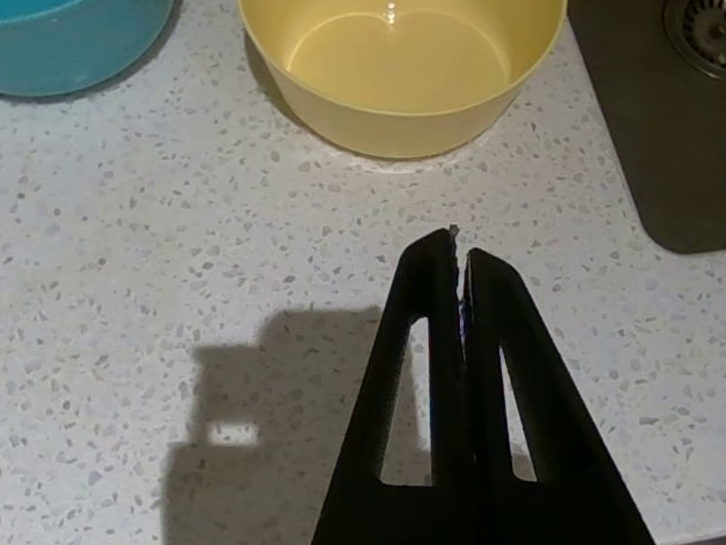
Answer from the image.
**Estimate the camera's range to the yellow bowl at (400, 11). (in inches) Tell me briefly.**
It's roughly 13.3 in from the lens.

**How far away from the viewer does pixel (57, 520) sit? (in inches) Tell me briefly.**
Somewhere near 9.8 in.

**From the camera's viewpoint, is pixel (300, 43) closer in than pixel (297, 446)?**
No

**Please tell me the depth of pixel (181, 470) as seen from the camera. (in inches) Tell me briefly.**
I'd say 10.1 in.

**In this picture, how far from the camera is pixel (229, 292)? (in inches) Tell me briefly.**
About 11.2 in.

